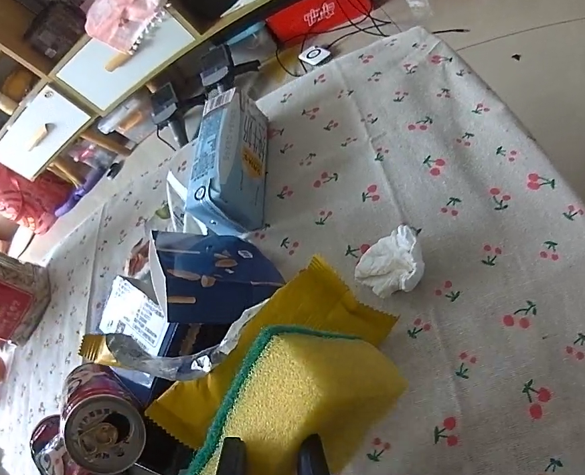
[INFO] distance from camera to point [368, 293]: 9 in.
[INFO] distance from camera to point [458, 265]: 8 in.
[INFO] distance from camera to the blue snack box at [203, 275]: 8 in.
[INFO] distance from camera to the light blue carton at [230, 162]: 11 in.
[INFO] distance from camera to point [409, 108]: 11 in.
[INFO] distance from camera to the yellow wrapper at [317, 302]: 8 in.
